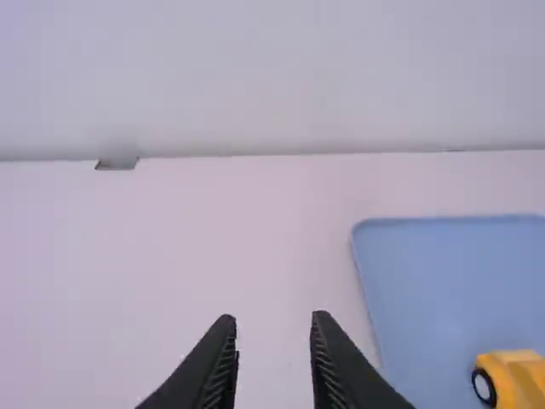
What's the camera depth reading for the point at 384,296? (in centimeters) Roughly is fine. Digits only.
35

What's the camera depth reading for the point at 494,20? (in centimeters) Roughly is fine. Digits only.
45

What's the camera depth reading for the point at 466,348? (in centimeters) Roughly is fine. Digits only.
31

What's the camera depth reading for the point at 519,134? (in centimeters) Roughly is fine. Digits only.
56

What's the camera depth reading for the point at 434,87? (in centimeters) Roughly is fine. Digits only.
51

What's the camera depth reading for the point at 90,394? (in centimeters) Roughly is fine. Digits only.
29

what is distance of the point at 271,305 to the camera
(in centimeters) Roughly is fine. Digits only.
35

